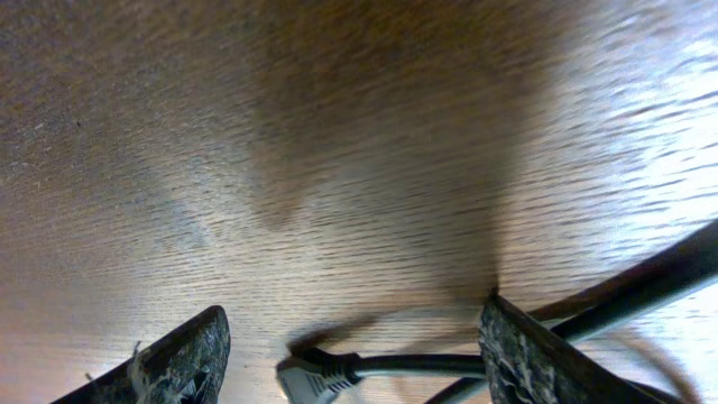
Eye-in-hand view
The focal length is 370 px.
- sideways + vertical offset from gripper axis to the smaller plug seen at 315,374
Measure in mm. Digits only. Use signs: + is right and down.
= -16, 48
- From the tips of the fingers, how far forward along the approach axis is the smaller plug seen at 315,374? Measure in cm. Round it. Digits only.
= 3
